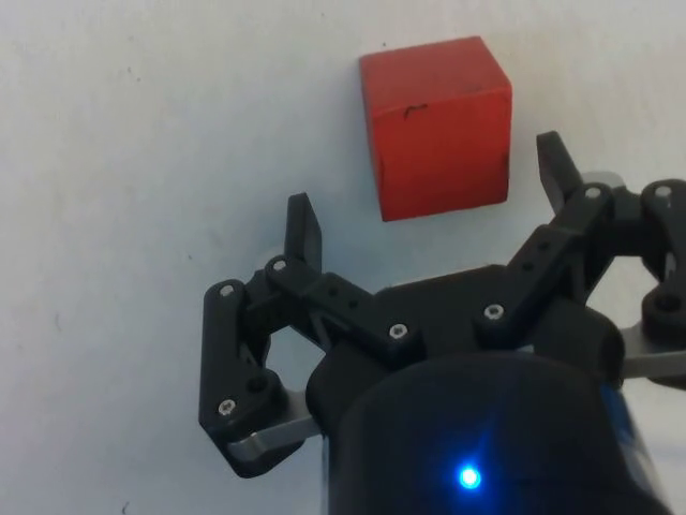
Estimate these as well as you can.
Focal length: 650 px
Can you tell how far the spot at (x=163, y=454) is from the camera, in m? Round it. Approximately 0.43 metres.
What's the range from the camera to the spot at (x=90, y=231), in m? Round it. 0.31 metres.
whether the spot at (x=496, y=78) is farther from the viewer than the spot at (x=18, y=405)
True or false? False
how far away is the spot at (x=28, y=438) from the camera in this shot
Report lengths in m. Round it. Approximately 0.40 metres.
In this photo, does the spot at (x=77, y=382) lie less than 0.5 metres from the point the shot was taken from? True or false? True
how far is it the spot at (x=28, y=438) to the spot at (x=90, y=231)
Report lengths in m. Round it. The distance is about 0.17 metres.
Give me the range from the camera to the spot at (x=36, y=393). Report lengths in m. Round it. 0.38 metres, roughly.
